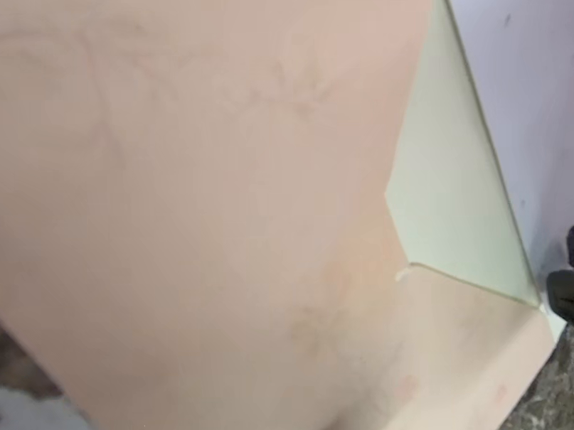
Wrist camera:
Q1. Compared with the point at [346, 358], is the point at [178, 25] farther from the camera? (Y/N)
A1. N

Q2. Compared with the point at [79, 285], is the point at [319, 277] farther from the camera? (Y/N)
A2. Y

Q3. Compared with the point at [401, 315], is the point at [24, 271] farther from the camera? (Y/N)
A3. N

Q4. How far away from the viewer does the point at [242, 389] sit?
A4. 8.7 centimeters

